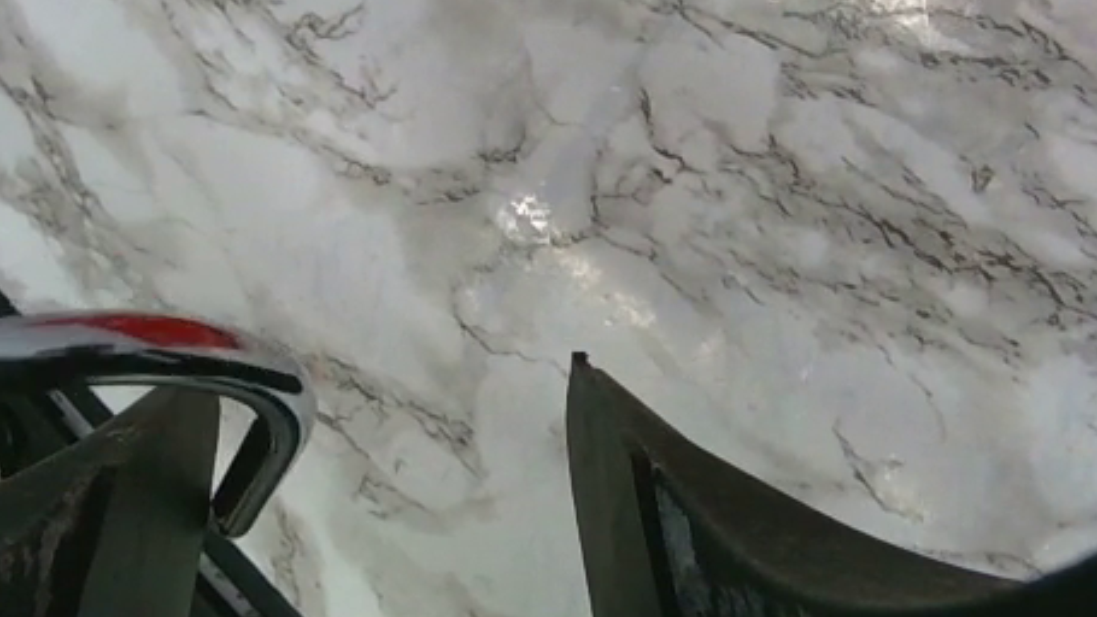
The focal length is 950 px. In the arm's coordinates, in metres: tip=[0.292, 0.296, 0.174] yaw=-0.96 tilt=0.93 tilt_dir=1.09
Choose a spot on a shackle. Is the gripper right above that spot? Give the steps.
Shackle: pixel (59, 360)
Where the gripper would land: (389, 390)
Offset right in the image ~ -0.002 m
Offset up in the image ~ 0.013 m
Image right, in the arm's axes = (cos(yaw), sin(yaw)) = (cos(-0.96), sin(-0.96)) = (0.574, -0.819)
Image up, in the arm's axes = (-sin(yaw), cos(yaw)) = (0.819, 0.574)
Move = offset right * image right + offset up * image up = -0.002 * (0.574, -0.819) + 0.013 * (0.819, 0.574) = (0.009, 0.009) m
New position = tip + move = (0.292, 0.296) + (0.009, 0.009) = (0.301, 0.305) m
Distance to move = sqrt(0.009**2 + 0.009**2) = 0.013 m
Lined up (within 0.02 m)? 0.013 < 0.02, so yes
